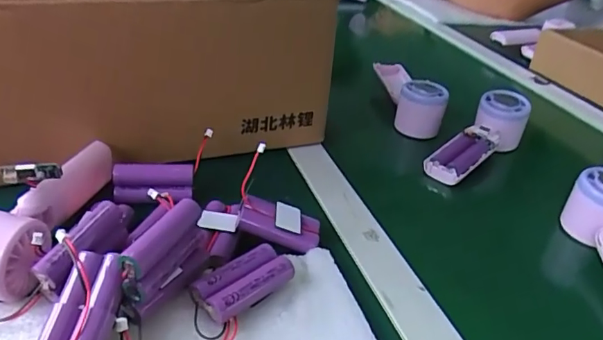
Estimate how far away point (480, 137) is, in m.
0.550
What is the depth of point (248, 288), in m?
0.329
